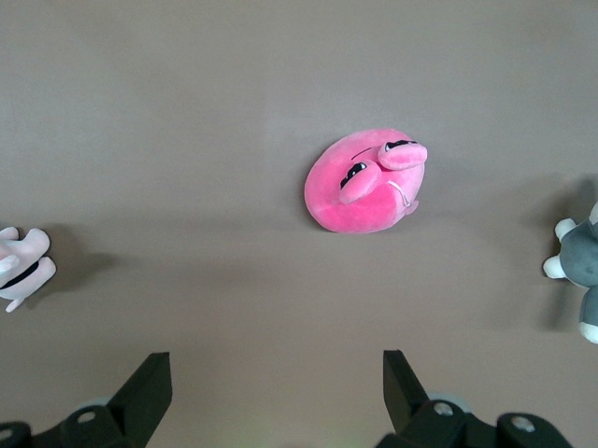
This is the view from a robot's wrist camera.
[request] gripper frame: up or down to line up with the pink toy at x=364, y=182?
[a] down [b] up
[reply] [b]
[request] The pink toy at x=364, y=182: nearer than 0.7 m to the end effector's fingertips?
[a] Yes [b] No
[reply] [a]
